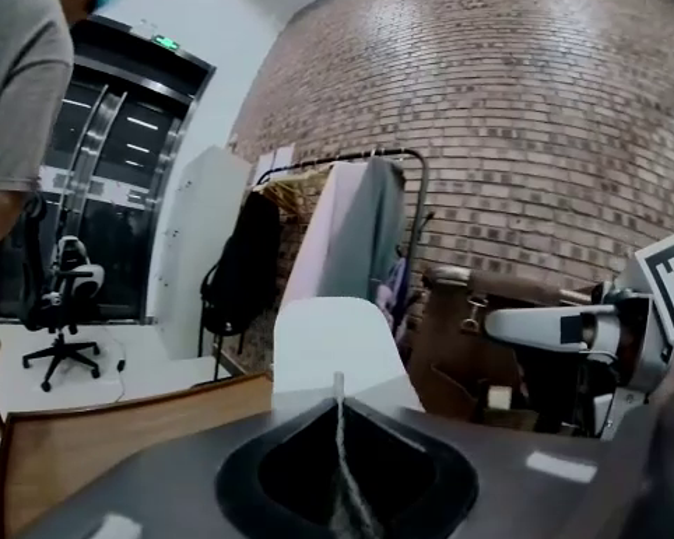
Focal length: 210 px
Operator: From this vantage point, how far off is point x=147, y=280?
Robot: I'd say 191.4 centimeters.
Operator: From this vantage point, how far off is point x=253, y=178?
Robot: I'd say 177.0 centimeters.
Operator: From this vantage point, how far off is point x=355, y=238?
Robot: I'd say 52.1 centimeters.
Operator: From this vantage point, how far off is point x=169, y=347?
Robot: I'd say 149.9 centimeters.
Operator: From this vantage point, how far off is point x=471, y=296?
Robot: I'd say 31.7 centimeters.
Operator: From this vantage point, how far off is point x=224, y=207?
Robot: I'd say 167.2 centimeters.
